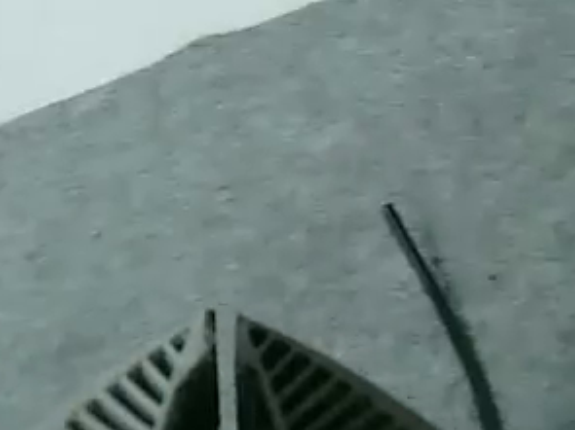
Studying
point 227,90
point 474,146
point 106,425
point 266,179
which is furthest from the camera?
point 227,90

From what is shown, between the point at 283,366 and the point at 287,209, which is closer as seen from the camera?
the point at 283,366

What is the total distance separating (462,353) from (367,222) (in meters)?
0.082

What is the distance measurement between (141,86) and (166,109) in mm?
36

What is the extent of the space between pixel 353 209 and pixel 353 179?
1.8 centimetres

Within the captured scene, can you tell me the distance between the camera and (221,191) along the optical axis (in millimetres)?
412

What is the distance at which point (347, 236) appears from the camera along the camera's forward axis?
36.3 cm

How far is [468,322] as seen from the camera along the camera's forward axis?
1.028ft

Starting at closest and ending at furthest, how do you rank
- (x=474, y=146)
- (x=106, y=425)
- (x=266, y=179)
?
(x=106, y=425) < (x=474, y=146) < (x=266, y=179)

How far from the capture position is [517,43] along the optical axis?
1.324 ft

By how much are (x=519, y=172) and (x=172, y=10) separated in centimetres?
23.4

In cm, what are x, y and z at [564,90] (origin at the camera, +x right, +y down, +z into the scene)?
(11.8, -5.3, 37.2)

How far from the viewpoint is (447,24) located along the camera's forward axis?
43.4 centimetres

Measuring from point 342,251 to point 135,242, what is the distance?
0.108 m

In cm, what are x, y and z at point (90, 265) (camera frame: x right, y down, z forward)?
(-9.2, 2.4, 41.4)

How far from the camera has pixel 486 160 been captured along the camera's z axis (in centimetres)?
36.1

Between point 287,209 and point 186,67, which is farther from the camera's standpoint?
point 186,67

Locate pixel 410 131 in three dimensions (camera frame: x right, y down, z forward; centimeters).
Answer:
(5.5, -3.8, 39.2)

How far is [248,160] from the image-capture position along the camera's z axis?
0.421 m

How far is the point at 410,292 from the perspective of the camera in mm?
332

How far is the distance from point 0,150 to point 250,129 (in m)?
0.166

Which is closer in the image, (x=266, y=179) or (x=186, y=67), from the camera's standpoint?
(x=266, y=179)

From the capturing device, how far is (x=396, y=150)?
15.22 inches
